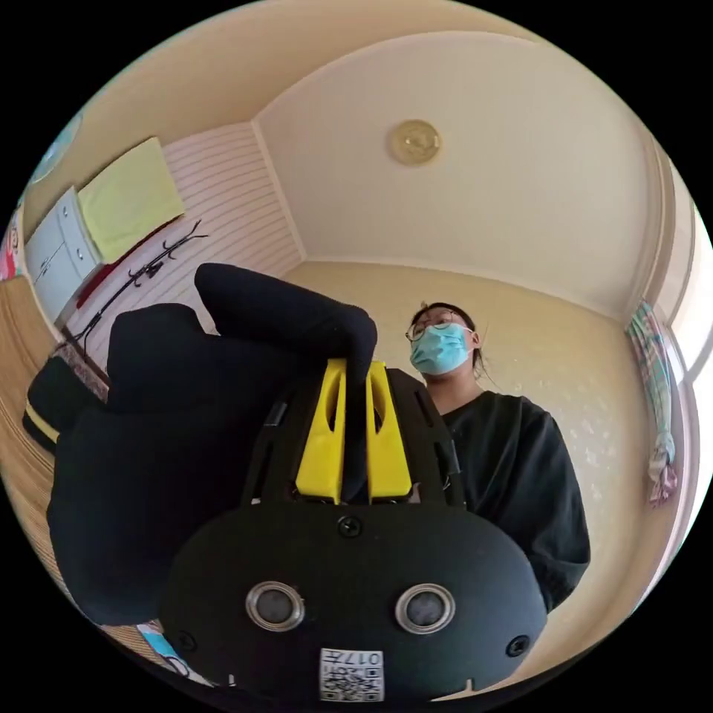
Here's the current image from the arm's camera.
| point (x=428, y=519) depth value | 1.8 in. |
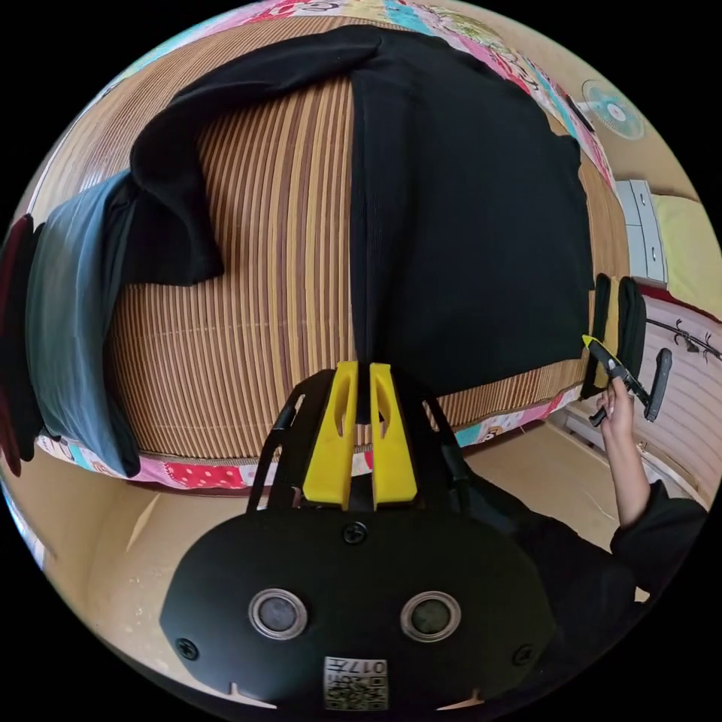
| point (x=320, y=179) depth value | 5.0 in. |
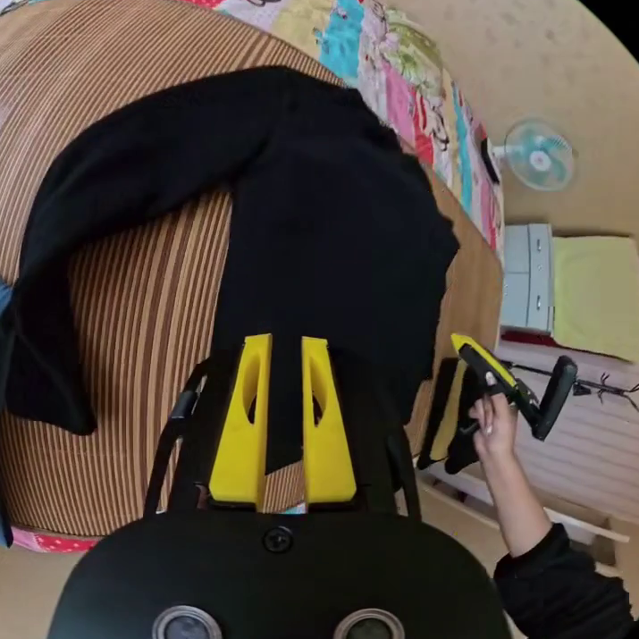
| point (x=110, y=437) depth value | 7.0 in. |
